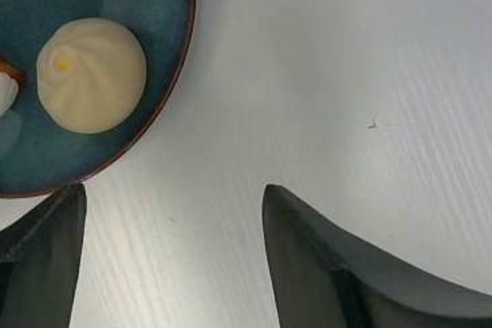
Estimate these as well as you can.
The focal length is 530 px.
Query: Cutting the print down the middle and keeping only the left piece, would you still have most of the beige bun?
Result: yes
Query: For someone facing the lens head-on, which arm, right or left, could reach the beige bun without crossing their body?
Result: right
